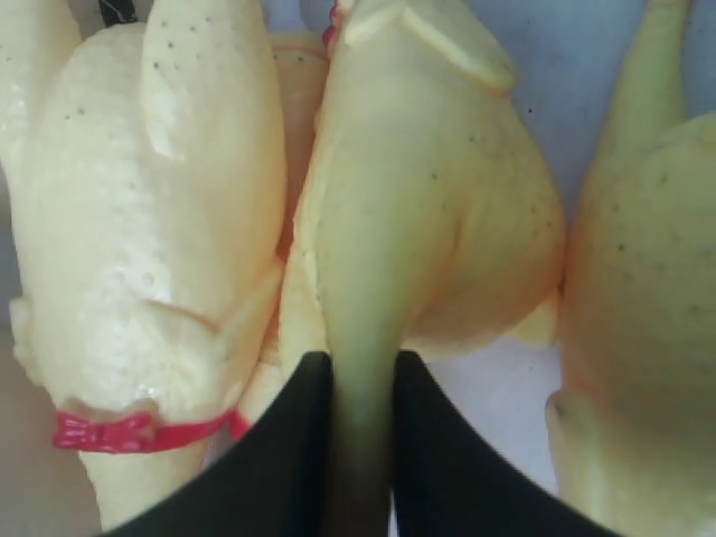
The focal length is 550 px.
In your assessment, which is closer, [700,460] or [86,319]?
[700,460]

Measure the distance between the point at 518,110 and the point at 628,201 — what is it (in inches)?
3.66

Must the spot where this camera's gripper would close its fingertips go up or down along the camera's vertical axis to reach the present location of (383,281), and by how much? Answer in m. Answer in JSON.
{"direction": "up", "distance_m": 0.024}

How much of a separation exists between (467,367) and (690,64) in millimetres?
122

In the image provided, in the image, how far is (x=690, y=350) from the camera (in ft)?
0.34

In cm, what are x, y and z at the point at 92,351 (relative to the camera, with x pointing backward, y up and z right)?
(-15.4, -3.0, -7.3)

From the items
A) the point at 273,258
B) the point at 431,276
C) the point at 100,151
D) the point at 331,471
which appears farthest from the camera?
the point at 273,258

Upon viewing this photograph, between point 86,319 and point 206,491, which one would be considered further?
point 86,319

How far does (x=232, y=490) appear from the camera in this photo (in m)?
0.07

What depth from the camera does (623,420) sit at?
116 mm

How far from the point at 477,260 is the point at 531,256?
0.02 metres

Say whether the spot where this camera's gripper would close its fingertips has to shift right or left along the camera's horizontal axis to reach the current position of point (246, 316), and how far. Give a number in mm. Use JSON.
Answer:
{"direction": "left", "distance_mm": 34}

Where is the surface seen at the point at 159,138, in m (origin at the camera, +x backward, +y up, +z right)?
(-0.143, 0.027, -0.051)

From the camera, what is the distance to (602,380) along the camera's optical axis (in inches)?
4.77

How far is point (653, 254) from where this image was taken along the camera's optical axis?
11.0 cm

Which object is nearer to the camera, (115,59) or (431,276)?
(431,276)

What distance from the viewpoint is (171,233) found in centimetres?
14.8

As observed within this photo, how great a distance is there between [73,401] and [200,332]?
0.04 m

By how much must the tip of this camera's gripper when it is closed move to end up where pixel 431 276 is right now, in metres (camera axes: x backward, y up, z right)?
(0.000, 0.024, 0.015)

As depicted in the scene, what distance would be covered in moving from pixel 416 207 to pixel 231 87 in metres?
0.06

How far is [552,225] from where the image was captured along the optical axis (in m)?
0.15

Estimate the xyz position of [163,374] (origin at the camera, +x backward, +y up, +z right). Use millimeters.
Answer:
(-153, -36, -53)

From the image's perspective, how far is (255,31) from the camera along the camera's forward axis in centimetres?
14.9

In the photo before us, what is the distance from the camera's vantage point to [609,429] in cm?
11.9

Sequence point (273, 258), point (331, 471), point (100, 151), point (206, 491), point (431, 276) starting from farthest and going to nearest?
point (273, 258), point (100, 151), point (431, 276), point (331, 471), point (206, 491)

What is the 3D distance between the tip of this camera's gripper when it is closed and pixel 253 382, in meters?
0.07
